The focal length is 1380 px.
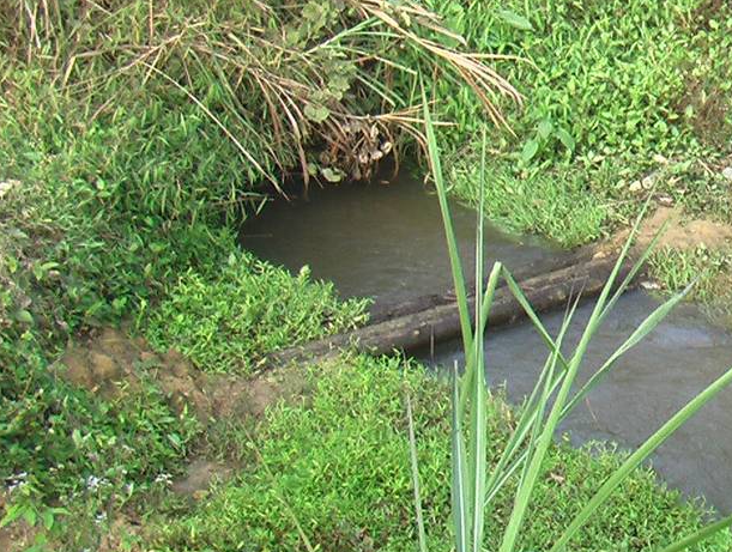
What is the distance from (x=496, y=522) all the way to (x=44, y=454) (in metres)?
1.59

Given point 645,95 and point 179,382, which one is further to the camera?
point 645,95

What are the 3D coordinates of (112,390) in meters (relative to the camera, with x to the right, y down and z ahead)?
(-0.93, 0.43, 5.33)

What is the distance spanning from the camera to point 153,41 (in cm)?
637

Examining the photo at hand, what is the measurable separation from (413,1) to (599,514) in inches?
139

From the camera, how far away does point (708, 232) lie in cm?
680

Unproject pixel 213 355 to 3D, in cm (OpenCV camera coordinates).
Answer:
(-60, 32, 570)

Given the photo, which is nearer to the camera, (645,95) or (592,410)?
(592,410)

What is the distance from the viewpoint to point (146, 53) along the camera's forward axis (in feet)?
20.8

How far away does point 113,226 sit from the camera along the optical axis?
19.4 ft

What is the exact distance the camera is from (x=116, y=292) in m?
5.76

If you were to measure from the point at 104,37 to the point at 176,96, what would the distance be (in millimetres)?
407

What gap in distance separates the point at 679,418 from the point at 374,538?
2.73 meters

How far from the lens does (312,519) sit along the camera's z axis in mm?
4543

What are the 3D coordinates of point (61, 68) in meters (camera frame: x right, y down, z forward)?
(-1.33, -0.92, 6.27)

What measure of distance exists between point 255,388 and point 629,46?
3262 millimetres

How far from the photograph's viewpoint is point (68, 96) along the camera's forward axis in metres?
6.18

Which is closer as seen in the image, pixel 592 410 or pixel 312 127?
pixel 592 410

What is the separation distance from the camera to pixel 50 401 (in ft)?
16.4

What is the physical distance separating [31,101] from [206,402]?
1592 millimetres

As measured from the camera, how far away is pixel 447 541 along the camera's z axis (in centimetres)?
416
